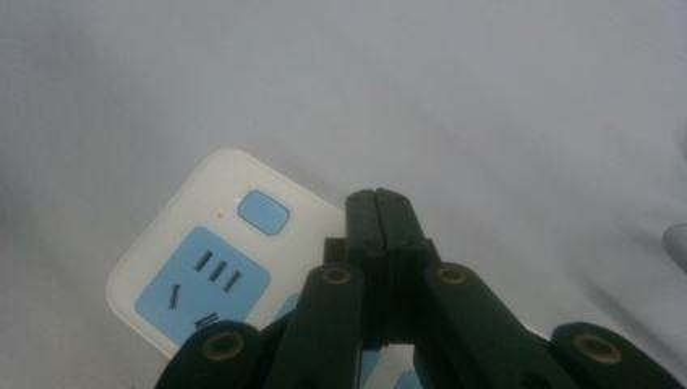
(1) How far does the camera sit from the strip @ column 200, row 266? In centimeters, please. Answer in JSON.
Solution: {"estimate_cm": 12.0}
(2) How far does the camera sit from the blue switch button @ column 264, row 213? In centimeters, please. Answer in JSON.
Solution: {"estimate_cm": 12.5}
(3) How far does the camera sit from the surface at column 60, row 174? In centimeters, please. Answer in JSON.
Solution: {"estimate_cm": 16.3}
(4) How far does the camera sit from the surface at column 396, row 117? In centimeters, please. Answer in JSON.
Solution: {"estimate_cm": 17.0}
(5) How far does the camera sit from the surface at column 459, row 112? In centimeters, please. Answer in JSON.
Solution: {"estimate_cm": 17.0}
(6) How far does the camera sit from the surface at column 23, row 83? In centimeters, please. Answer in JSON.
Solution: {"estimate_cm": 17.9}
